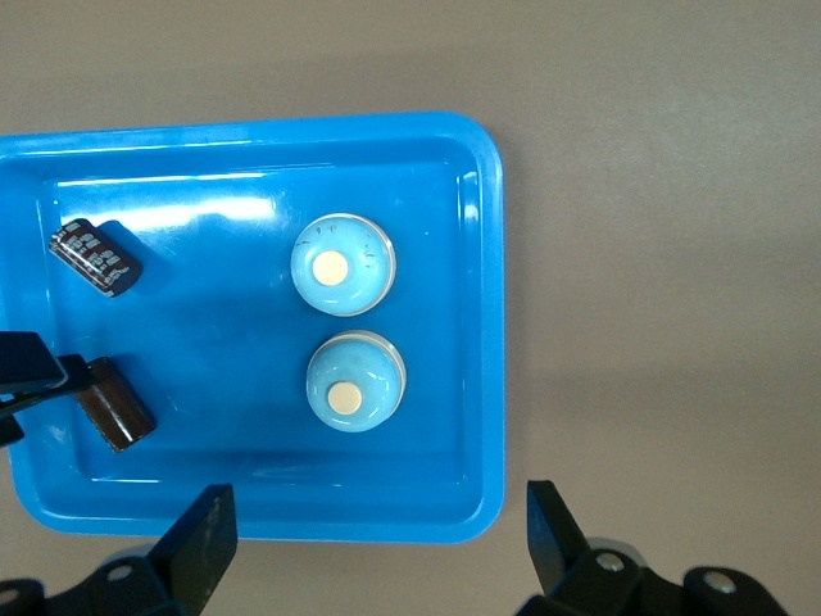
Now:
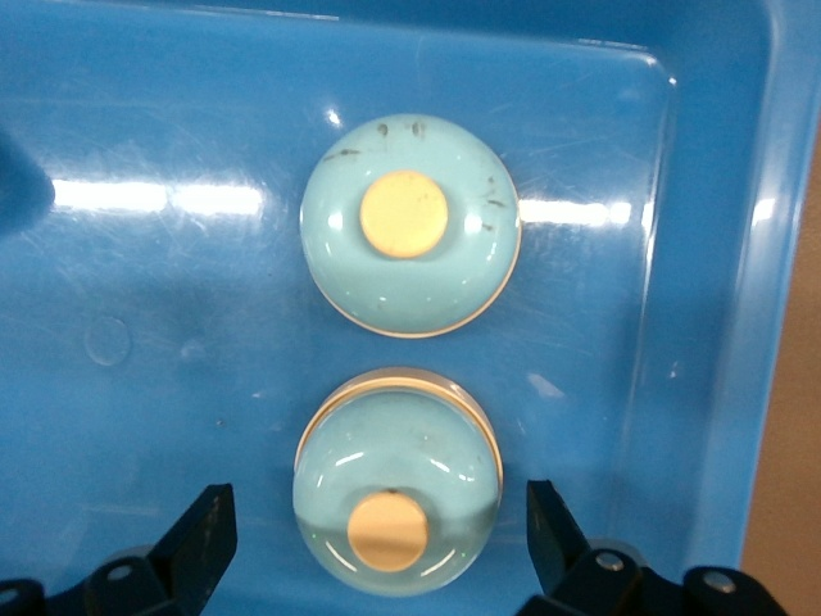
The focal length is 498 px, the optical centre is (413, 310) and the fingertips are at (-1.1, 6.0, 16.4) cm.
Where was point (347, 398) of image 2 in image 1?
[324, 347]
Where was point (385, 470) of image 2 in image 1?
[341, 374]
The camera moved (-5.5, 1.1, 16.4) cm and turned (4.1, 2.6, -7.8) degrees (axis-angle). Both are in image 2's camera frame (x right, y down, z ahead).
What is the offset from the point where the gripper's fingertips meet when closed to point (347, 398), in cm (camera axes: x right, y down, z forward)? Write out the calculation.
In image 1: (324, 347)
Lens distortion: small
Corrected for the turn = (324, 347) rotated by (-4.1, -2.6, 7.8) degrees = (293, 369)
Disparity in x = 293 - 347 = -54 px
Pixels from centre = 293 - 413 = -120 px
Depth = (focal length * move right - pixels from centre * move ahead) / disparity = (498 * (-5.5) - (-120) * 16.4) / (-54) = (-2739 - (-1968)) / (-54) = -771 / (-54) = 14.3 cm
Right of the camera = (x - centre x) * depth / focal length = (347 - 413) * 14.3 / 498 = -1.9 cm
Down from the camera = (y - centre y) * depth / focal length = (398 - 310) * 14.3 / 498 = 2.5 cm
From the fingertips = (right, down, depth) - fingertips = (-1.9, 2.5, 14.3) - (-1.1, 6.0, 16.4) = (-0.8, -3.5, -2.1) cm
Would the fingertips close on that exact spot? no
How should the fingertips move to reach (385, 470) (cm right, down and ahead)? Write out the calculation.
In image 1: (341, 374)
Lens distortion: small
Corrected for the turn = (341, 374) rotated by (-4.1, -2.6, 7.8) degrees = (306, 399)
Disparity in x = 306 - 385 = -79 px
Pixels from centre = 306 - 413 = -107 px
Depth = (focal length * move right - pixels from centre * move ahead) / disparity = (498 * (-5.5) - (-107) * 16.4) / (-79) = (-2739 - (-1754.8)) / (-79) = -984.2 / (-79) = 12.5 cm
Right of the camera = (x - centre x) * depth / focal length = (385 - 413) * 12.5 / 498 = -0.7 cm
Down from the camera = (y - centre y) * depth / focal length = (470 - 310) * 12.5 / 498 = 4.0 cm
From the fingertips = (right, down, depth) - fingertips = (-0.7, 4.0, 12.5) - (-1.1, 6.0, 16.4) = (0.4, -2.0, -3.9) cm
Would the fingertips close on that exact spot? no
